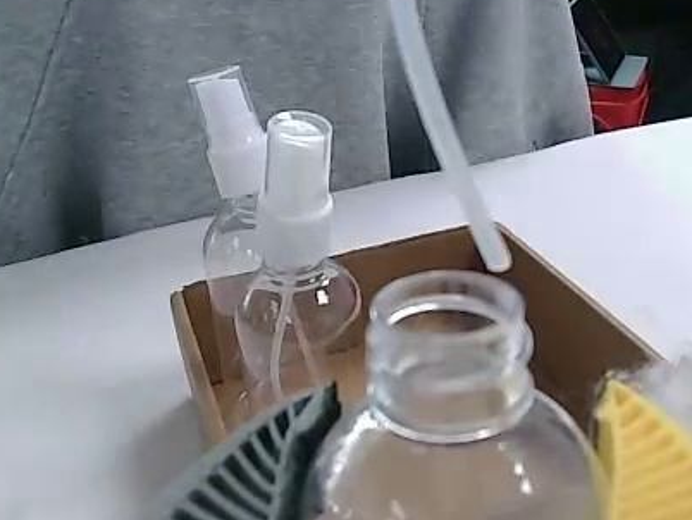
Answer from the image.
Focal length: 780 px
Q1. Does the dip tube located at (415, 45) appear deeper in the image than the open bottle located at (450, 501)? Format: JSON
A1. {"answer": true}

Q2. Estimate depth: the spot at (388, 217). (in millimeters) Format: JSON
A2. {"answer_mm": 521}

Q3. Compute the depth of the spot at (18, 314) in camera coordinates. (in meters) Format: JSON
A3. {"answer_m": 0.449}

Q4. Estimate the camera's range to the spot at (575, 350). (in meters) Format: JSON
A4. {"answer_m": 0.332}

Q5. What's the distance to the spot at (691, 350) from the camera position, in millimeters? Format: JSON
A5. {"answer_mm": 363}

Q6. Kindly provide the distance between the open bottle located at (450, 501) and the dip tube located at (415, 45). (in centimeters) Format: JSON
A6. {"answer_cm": 45.5}

